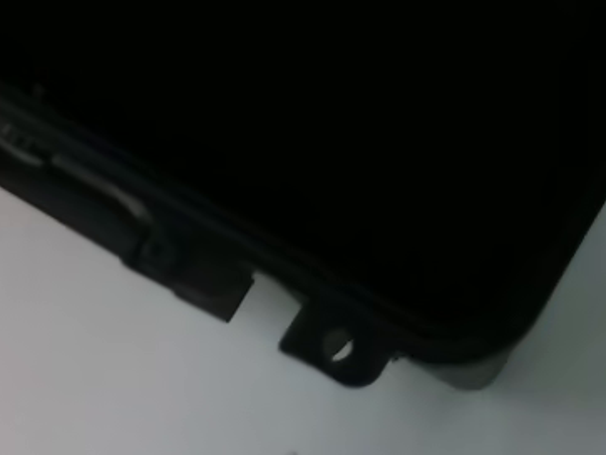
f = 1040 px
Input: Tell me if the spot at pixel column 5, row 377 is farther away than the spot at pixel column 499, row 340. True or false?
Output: true
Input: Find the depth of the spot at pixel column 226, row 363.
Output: roughly 28.7 cm
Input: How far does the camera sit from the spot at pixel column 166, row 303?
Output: roughly 29.5 cm
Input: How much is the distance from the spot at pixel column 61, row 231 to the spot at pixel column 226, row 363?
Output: roughly 6.6 cm
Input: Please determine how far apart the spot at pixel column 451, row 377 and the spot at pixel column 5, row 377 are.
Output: roughly 12.7 cm
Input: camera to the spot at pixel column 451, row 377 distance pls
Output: roughly 26.0 cm
